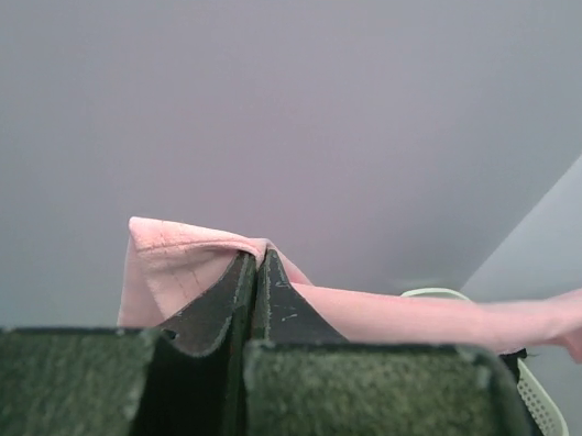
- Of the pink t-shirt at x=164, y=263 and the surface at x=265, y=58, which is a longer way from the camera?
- the surface at x=265, y=58
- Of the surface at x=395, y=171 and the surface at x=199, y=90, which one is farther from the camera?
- the surface at x=395, y=171
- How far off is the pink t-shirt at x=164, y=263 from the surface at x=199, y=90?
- 327 mm
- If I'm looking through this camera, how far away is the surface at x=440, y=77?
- 558 mm
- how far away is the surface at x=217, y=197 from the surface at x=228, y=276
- 435 mm
